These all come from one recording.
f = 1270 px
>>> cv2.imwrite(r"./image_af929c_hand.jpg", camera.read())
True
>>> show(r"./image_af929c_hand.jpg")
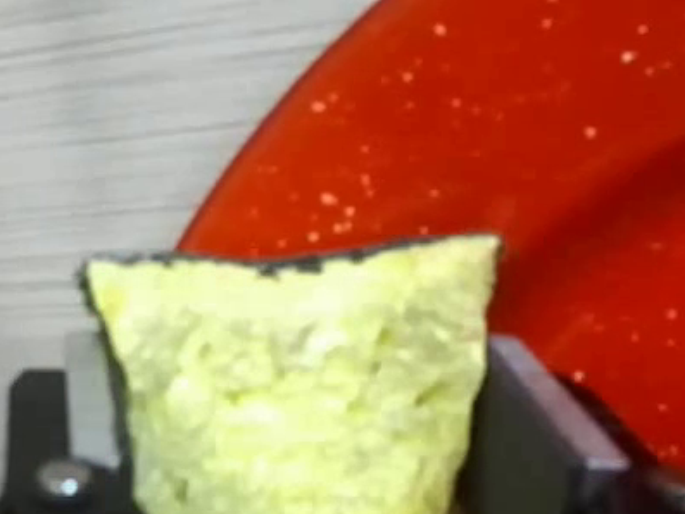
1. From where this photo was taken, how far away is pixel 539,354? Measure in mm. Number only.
182
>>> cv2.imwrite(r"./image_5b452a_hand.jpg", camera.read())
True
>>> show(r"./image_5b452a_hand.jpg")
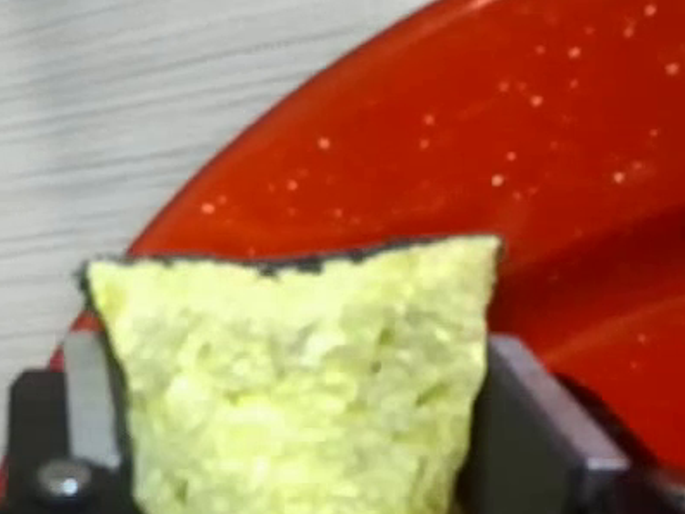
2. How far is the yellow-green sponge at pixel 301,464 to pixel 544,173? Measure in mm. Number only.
47
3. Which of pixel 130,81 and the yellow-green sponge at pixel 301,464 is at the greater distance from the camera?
pixel 130,81
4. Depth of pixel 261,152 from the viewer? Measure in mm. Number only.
163
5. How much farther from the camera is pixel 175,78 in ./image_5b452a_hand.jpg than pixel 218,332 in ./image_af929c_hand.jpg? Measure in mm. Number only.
40
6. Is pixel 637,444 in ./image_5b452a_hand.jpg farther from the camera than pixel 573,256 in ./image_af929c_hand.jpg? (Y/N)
N
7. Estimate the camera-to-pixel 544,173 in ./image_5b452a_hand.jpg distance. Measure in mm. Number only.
165
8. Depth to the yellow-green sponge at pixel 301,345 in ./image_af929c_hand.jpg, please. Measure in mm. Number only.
153
